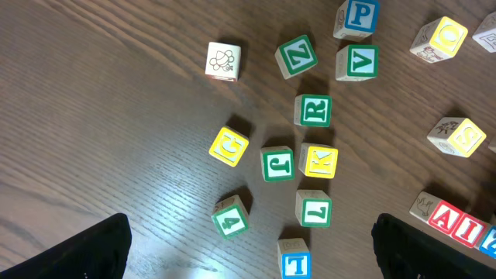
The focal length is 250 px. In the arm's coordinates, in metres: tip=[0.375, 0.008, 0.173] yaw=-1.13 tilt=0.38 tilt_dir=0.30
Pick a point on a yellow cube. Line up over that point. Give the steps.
Yellow cube: at (229, 144)
Spot straight below the gripper: (240, 162)
Error right in the picture ≈ -0.010 m
Error up in the picture ≈ 0.017 m
Picture right, in the arm's axes = (cos(yaw), sin(yaw)) = (cos(-1.13), sin(-1.13)) = (0.427, -0.904)
Picture up, in the arm's axes = (-sin(yaw), cos(yaw)) = (0.904, 0.427)
Move = error right × picture right + error up × picture up = -0.010 × (0.427, -0.904) + 0.017 × (0.904, 0.427) = (0.011, 0.016) m
Goal = tip + move = (0.375, 0.008) + (0.011, 0.016) = (0.386, 0.024) m
Length of the move = √(0.011² + 0.016²) = 0.019 m
Already lined up (within 0.02 m)? 0.019 < 0.02, so yes
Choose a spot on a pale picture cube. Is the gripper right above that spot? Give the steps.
Pale picture cube: at (457, 136)
Spot straight below the gripper: (240, 162)
Error right in the picture ≈ 0.218 m
Error up in the picture ≈ 0.026 m
Picture right, in the arm's axes = (cos(yaw), sin(yaw)) = (cos(-1.13), sin(-1.13)) = (0.427, -0.904)
Picture up, in the arm's axes = (-sin(yaw), cos(yaw)) = (0.904, 0.427)
Move = error right × picture right + error up × picture up = 0.218 × (0.427, -0.904) + 0.026 × (0.904, 0.427) = (0.117, -0.186) m
Goal = tip + move = (0.375, 0.008) + (0.117, -0.186) = (0.492, -0.178) m
Length of the move = √(0.117² + (-0.186)²) = 0.220 m
Lined up (within 0.02 m)? 0.220 ≥ 0.02, so no
